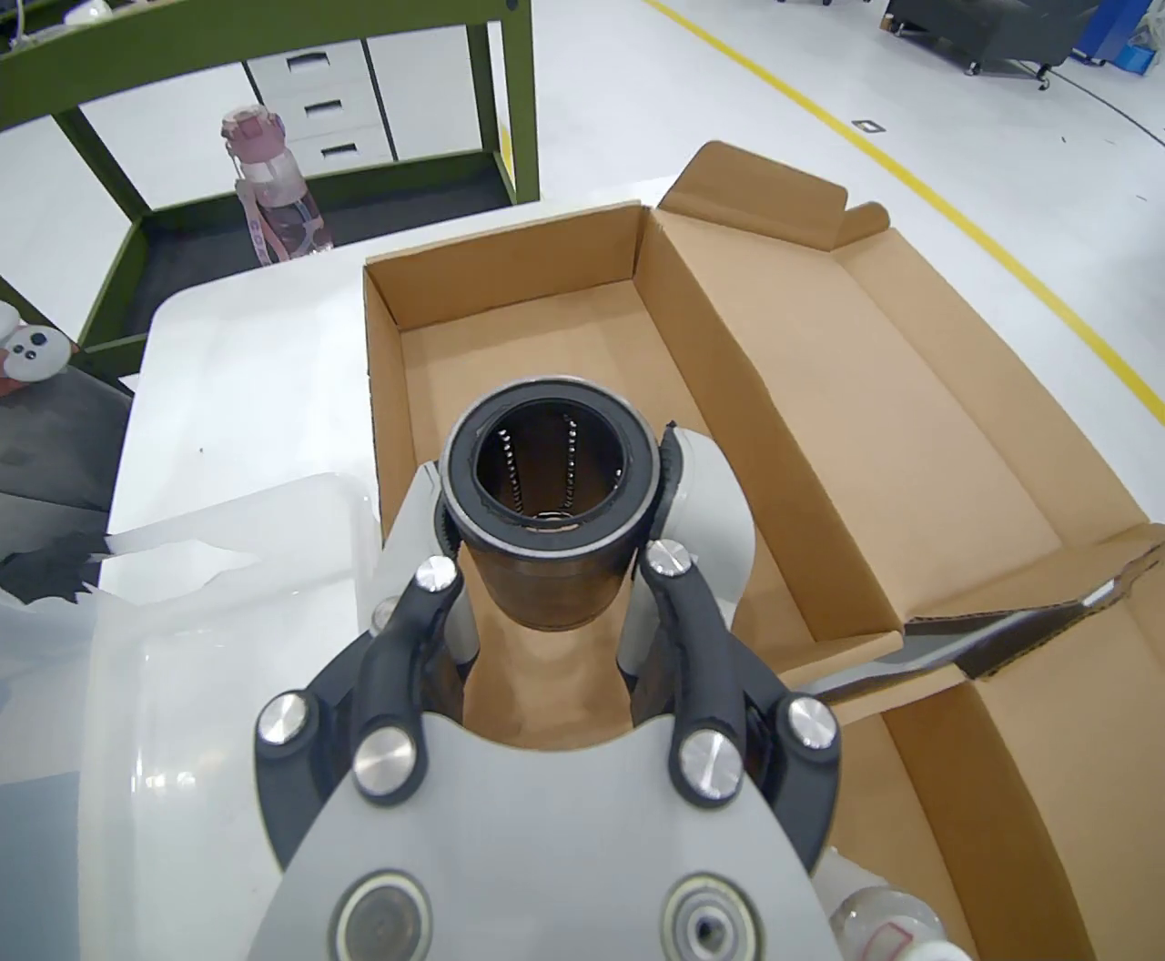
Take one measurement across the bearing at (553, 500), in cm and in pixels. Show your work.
Real size ≈ 5.2 cm
Edge pixels: (466, 545), (657, 449)
Size in the image = √((657 - 466)² + (545 - 449)²) = 214 px
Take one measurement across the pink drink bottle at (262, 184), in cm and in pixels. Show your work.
Real size ≈ 9.8 cm
Edge pixels: (235, 192), (301, 174)
Size in the image = √((301 - 235)² + (192 - 174)²) = 68 px
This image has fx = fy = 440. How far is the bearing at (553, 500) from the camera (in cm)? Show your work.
Depth = focal length · real size / size in the image = 440 · 5.2 / 214 = 10.7 cm
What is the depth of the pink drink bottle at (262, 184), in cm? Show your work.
Depth = focal length · real size / size in the image = 440 · 9.8 / 68 = 63.4 cm
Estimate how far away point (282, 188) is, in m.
0.60
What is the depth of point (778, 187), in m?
0.34
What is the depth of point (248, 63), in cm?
124.5
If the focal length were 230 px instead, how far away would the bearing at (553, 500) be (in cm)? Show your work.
Depth = focal length · real size / size in the image = 230 · 5.2 / 214 = 5.6 cm
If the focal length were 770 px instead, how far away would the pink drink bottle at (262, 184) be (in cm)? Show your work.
Depth = focal length · real size / size in the image = 770 · 9.8 / 68 = 111.0 cm
